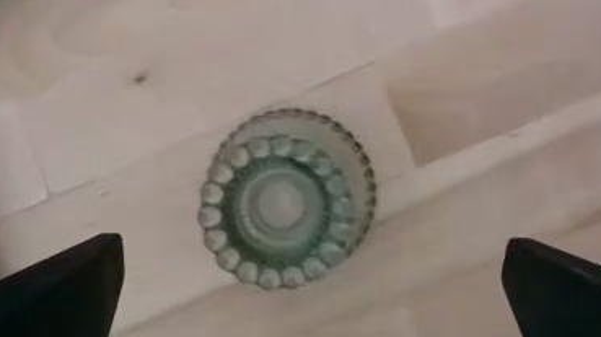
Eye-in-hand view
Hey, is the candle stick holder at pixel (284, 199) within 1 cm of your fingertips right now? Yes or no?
No
